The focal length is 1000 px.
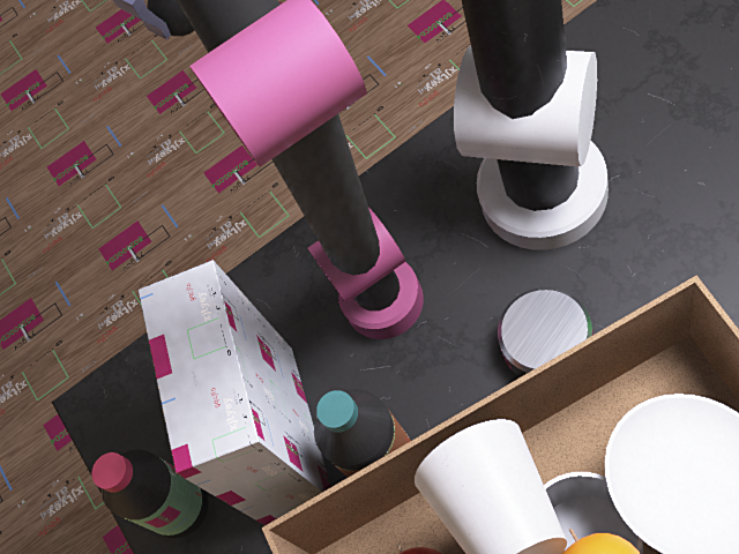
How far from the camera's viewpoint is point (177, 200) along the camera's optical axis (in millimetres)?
2072

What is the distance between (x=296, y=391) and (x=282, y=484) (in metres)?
0.120

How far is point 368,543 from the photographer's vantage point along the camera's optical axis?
34.96 inches

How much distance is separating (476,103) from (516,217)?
0.164 meters

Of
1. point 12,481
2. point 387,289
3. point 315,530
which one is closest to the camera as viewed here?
point 315,530

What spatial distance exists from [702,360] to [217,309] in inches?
16.83

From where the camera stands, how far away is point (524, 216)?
949 mm

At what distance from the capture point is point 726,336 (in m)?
0.790

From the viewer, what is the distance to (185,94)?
2187 mm

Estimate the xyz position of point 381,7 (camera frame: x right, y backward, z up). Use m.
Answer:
(0.026, -2.155, 0.579)

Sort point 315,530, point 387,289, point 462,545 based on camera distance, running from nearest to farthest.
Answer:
1. point 462,545
2. point 315,530
3. point 387,289

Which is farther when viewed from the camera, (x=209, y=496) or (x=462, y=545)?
(x=209, y=496)

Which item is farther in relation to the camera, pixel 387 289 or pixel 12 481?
pixel 12 481

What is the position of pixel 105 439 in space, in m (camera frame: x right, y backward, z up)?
(-0.261, -1.000, -0.160)

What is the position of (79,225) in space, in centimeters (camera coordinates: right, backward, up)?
(-60.4, -210.6, 10.7)

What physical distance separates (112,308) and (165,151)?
0.362 m

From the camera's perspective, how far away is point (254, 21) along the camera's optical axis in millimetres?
493

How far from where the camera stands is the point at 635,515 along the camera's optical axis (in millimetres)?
759

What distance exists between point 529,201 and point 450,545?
12.64 inches

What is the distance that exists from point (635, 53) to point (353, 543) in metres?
0.571

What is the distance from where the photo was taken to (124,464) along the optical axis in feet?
2.710

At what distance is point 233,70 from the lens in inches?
18.45
